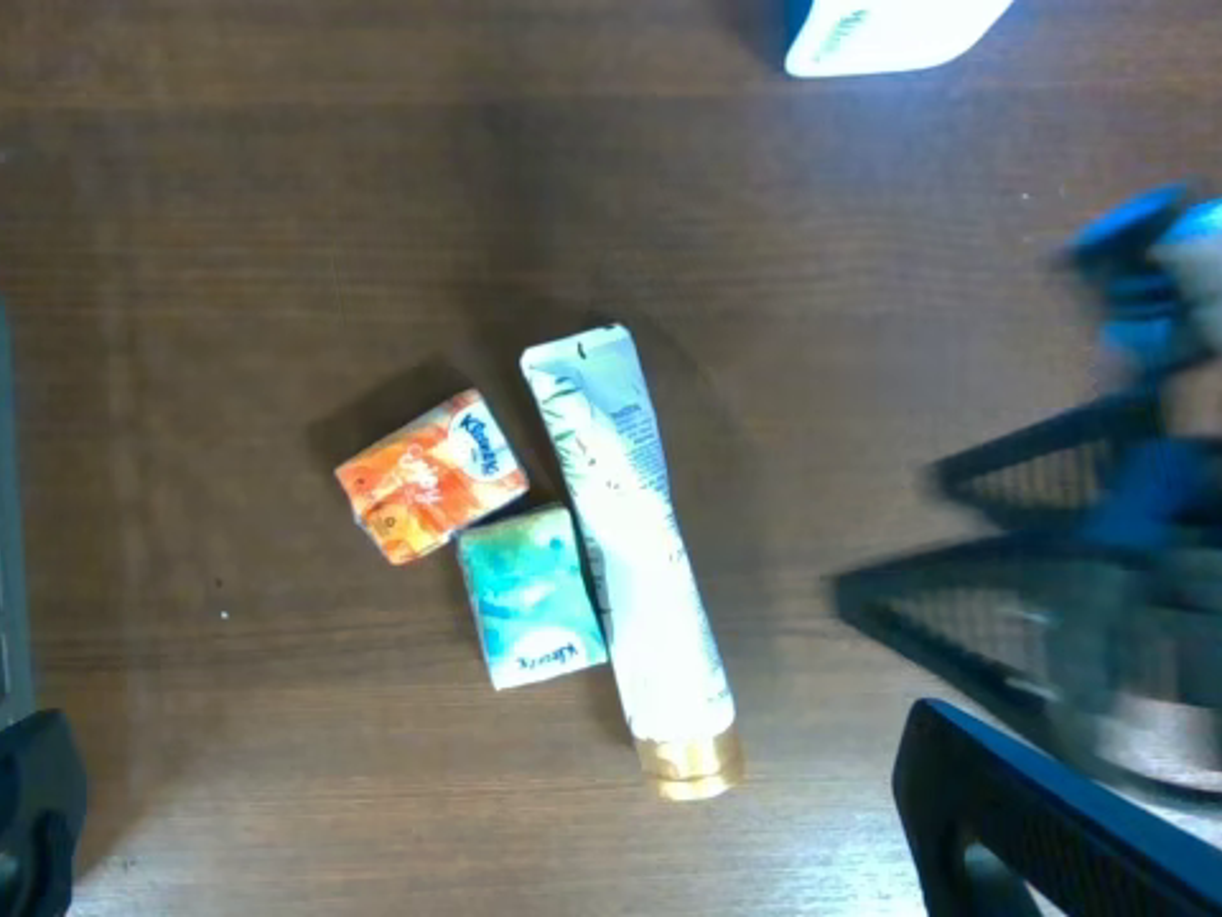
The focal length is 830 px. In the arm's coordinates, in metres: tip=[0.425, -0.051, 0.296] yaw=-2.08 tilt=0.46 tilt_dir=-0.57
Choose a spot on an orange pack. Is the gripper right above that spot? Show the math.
Orange pack: at (434, 475)
Spot straight below the gripper: (473, 536)
Gap right in the picture ≈ -0.018 m
Gap up in the picture ≈ 0.028 m
Picture right, in the arm's axes = (cos(yaw), sin(yaw)) = (cos(-2.08), sin(-2.08)) = (-0.487, -0.873)
Picture up, in the arm's axes = (-sin(yaw), cos(yaw)) = (0.873, -0.487)
Move = gap right * picture right + gap up * picture up = -0.018 * (-0.487, -0.873) + 0.028 * (0.873, -0.487) = (0.033, 0.002) m
New position = tip + move = (0.425, -0.051) + (0.033, 0.002) = (0.458, -0.049) m
Distance to move = sqrt(0.033^2 + 0.002^2) = 0.033 m
Lined up (within 0.02 m)? 0.033 >= 0.02, so no
